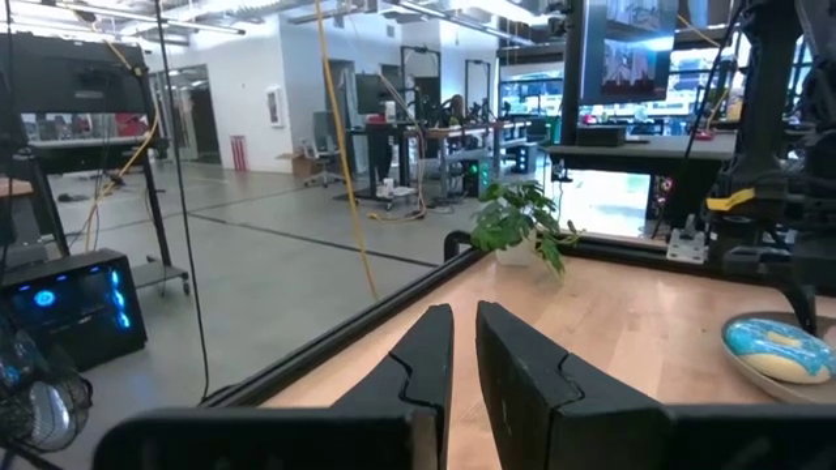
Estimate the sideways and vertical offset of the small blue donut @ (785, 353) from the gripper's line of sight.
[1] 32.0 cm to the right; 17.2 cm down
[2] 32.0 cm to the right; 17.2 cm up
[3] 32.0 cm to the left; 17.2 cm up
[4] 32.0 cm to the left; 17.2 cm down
1
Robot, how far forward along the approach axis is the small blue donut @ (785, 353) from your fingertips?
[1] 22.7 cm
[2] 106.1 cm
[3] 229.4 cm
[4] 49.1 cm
1
